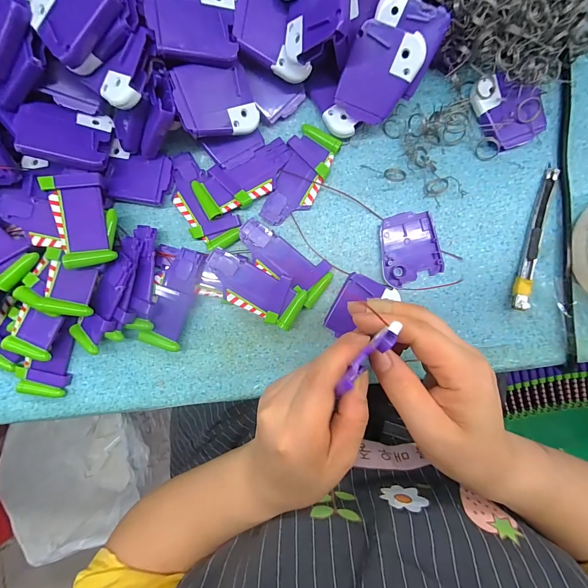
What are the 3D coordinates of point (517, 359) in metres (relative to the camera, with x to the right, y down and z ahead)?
(0.205, 0.061, 0.296)

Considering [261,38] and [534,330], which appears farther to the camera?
[534,330]

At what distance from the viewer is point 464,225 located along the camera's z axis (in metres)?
0.291

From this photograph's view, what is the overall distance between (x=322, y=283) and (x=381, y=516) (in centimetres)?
17.7

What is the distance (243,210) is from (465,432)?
23.7 cm

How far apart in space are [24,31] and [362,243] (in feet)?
0.935

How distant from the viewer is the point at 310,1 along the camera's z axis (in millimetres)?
221

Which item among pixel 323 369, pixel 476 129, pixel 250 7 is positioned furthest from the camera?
pixel 476 129

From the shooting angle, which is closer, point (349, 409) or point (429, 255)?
point (349, 409)

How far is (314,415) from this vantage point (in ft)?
0.590

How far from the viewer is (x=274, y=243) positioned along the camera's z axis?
281mm

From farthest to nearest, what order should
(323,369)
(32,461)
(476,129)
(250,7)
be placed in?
(32,461) > (476,129) > (250,7) > (323,369)

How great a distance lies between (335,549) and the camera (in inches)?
8.16

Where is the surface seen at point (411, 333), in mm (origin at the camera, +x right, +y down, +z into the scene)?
(72, 24, 198)

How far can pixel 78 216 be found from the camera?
25.8 cm

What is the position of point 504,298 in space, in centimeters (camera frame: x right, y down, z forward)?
(19.0, 0.4, 29.1)

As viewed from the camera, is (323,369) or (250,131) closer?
(323,369)

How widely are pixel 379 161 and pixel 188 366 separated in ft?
0.835

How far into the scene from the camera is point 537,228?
27.9 centimetres

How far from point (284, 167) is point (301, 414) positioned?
0.676 ft

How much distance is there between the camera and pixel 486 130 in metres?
0.279

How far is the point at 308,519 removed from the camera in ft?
0.753

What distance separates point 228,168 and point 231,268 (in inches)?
3.42
